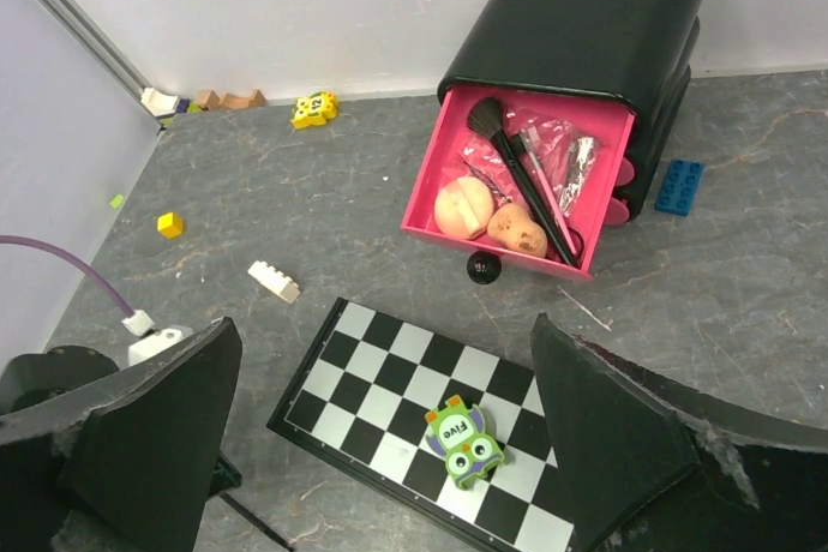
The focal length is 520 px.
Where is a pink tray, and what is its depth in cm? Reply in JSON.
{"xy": [603, 119], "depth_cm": 44.4}
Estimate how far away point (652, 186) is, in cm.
56.1
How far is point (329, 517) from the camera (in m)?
0.506
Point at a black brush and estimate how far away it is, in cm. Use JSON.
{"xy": [486, 113], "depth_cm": 49.2}
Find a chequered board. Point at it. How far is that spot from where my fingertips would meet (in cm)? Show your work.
Where the fingertips would meet: pixel (384, 330), depth ≈ 15.0 cm
Chequered board: pixel (383, 372), depth ≈ 52.0 cm
Forward = object depth − fingertip depth = 52.0 − 15.0 = 37.0 cm
Right of the fingertips ≈ -0.5 cm
Down from the fingertips ≈ 8.4 cm
Straight-line distance = √(forward² + right² + down²) = √(37.0² + (-0.5)² + 8.4²) = 37.9 cm
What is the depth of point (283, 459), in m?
0.551
